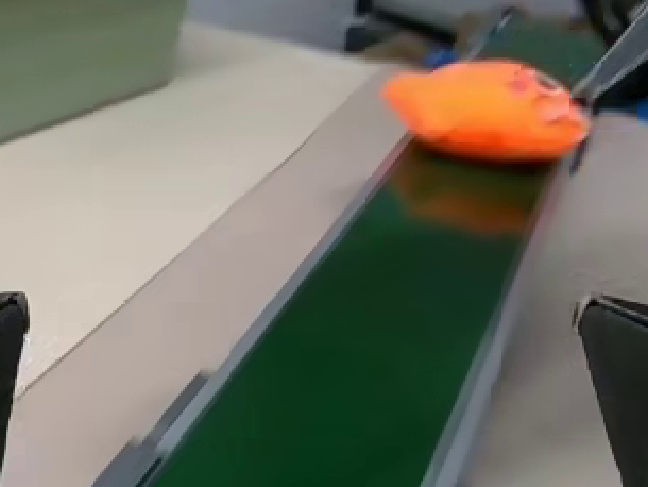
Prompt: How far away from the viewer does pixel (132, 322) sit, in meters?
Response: Close to 0.427 meters.

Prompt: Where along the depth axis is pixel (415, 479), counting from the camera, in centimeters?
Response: Close to 24.6 centimeters.

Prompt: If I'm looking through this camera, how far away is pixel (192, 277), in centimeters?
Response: Its depth is about 46.8 centimeters.

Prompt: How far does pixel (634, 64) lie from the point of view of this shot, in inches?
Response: It's about 6.9 inches away.

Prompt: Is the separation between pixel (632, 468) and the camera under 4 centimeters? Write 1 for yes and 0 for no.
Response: 0

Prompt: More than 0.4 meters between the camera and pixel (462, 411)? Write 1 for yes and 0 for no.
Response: 0

